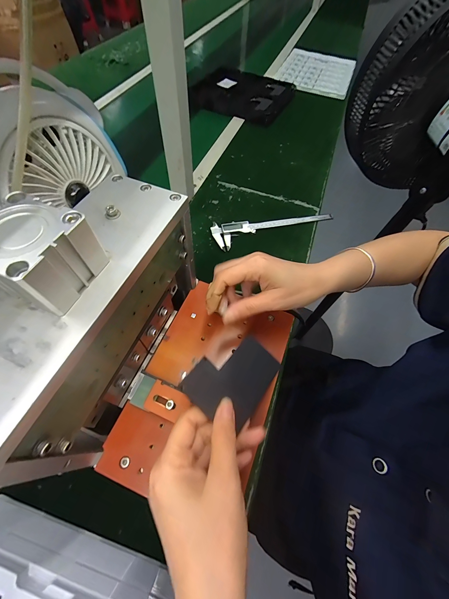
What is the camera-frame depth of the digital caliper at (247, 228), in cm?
54.0
